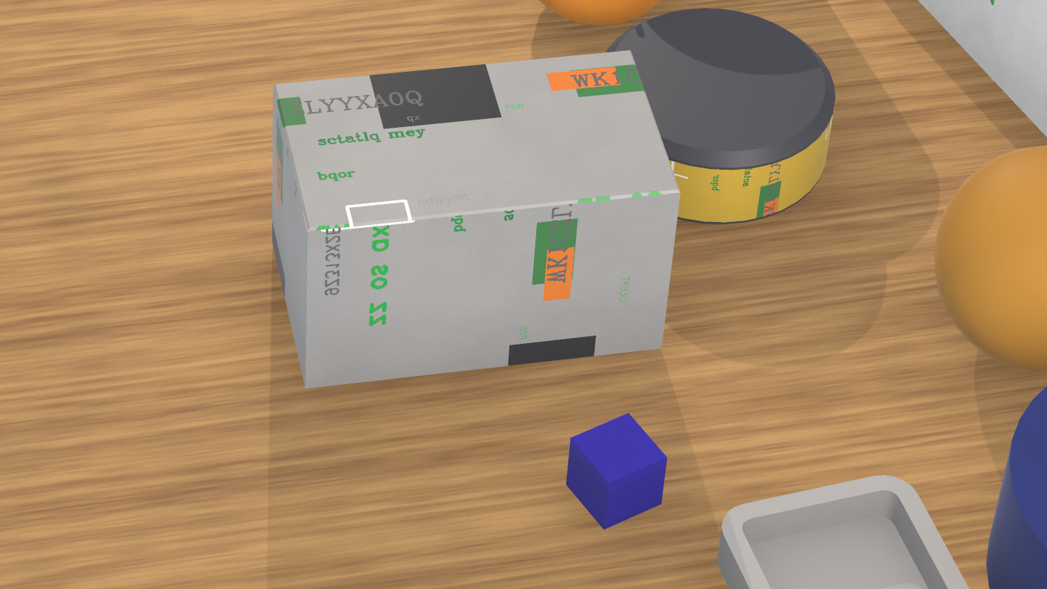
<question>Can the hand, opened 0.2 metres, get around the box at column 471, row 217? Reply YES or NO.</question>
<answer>YES.</answer>
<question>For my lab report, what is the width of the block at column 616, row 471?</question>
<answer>0.034 metres.</answer>
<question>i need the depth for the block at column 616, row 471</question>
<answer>1.090 metres.</answer>
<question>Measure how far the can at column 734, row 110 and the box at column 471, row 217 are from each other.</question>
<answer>0.141 metres.</answer>
